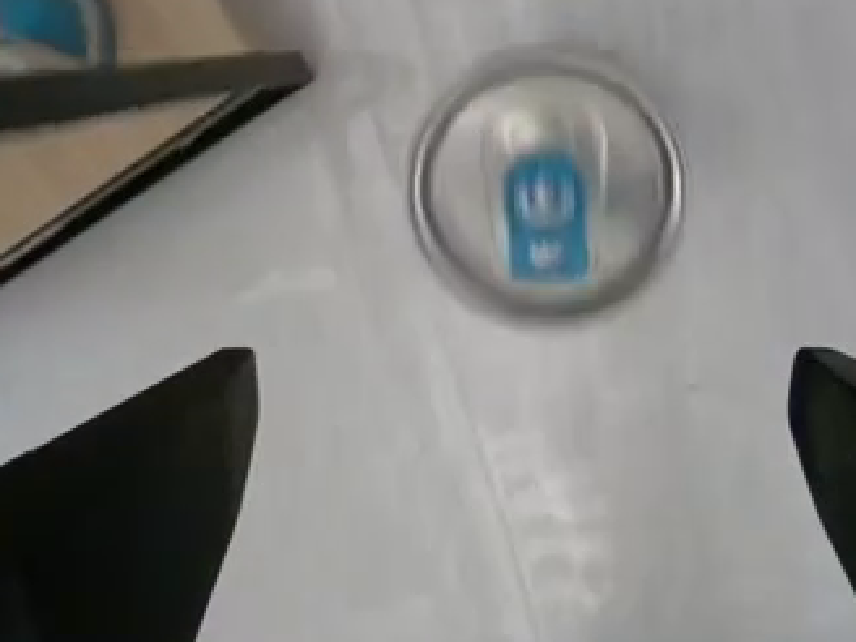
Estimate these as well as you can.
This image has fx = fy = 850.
Q1. Sighting down the gripper, is the blue can located at x=546, y=204 within 0.02 m of that line?
Options: No | Yes
A1. No

Q2. what depth is the blue can located at x=546, y=204 at
Options: 0.288 m | 0.625 m
A2. 0.288 m

